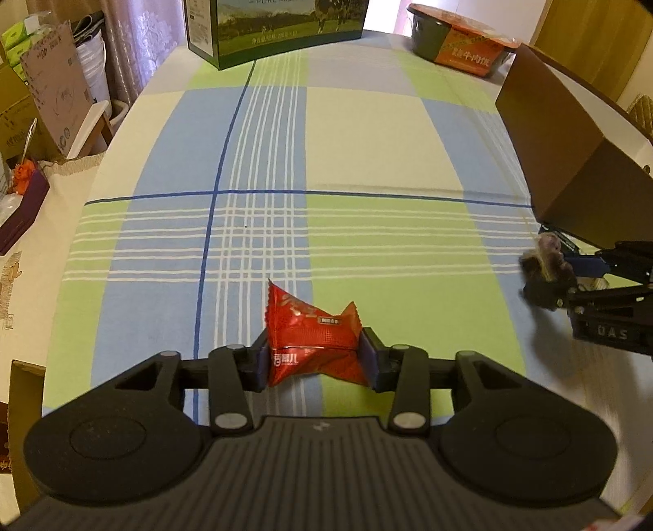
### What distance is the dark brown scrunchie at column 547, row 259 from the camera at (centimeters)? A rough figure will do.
Roughly 19 cm

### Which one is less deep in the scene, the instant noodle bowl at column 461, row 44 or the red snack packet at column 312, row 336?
The red snack packet

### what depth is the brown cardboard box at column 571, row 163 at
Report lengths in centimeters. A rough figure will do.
Roughly 20 cm

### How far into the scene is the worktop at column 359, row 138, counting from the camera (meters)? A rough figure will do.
Roughly 0.27 m

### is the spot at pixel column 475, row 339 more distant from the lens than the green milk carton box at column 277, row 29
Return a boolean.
False

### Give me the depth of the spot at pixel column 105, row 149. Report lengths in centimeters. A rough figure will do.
Roughly 97 cm

